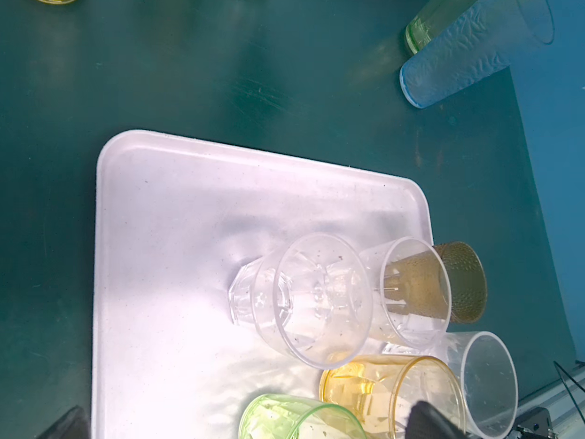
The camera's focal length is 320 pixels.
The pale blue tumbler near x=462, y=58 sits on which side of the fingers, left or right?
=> right
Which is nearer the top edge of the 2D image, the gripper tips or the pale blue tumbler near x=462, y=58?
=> the pale blue tumbler near x=462, y=58
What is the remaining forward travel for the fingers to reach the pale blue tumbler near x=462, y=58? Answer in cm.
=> 34.8
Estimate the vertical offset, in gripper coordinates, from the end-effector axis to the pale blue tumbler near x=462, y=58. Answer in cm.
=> up by 9.5
